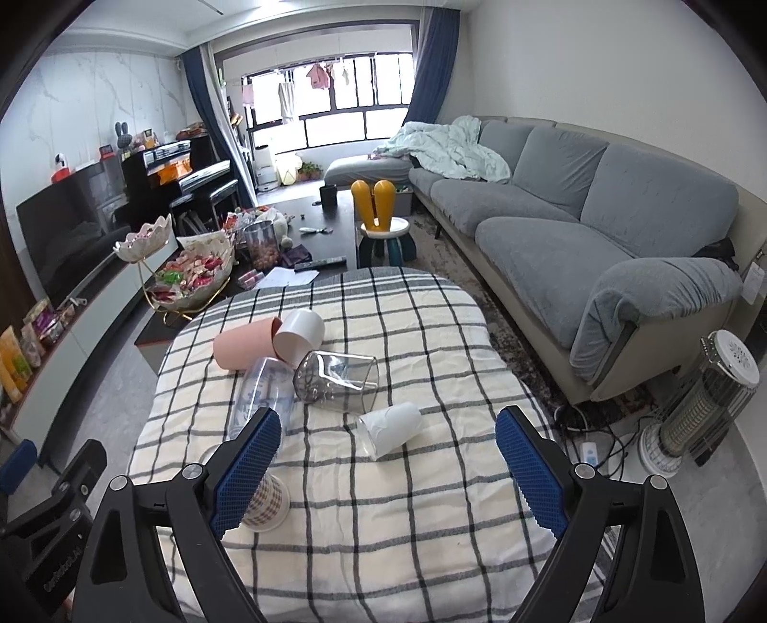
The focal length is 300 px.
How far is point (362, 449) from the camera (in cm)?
31.4
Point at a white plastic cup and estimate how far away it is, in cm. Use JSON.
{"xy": [387, 429], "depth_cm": 28.7}
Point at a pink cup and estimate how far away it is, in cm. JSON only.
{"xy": [238, 347], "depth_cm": 37.9}
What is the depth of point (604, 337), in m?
0.499
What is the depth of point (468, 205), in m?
1.220
